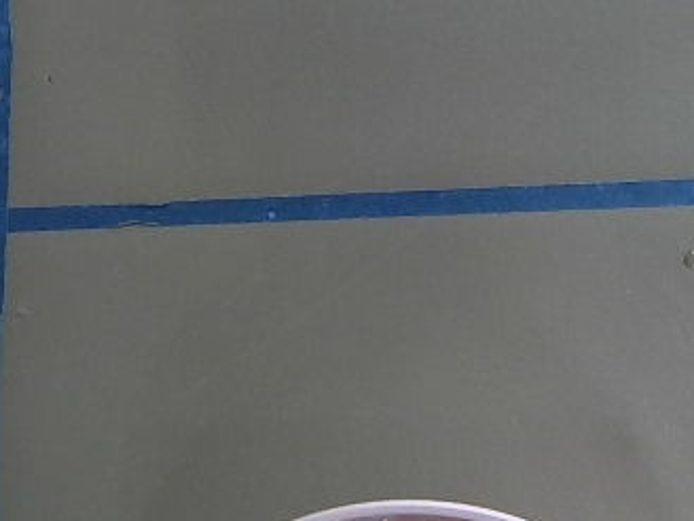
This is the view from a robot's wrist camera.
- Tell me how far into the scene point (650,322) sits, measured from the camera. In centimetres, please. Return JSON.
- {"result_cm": 36.5}
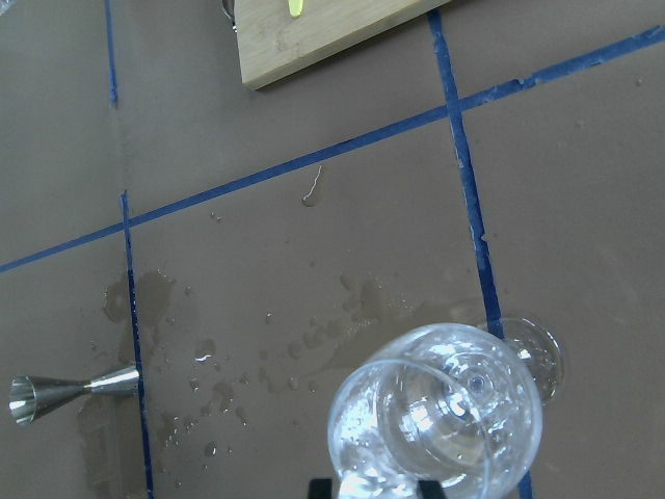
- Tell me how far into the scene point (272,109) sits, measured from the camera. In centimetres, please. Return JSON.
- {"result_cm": 46.4}
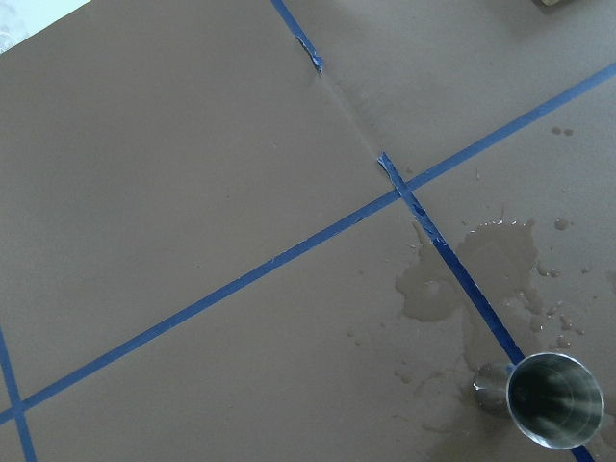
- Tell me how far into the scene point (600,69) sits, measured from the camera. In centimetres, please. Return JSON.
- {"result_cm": 39.9}
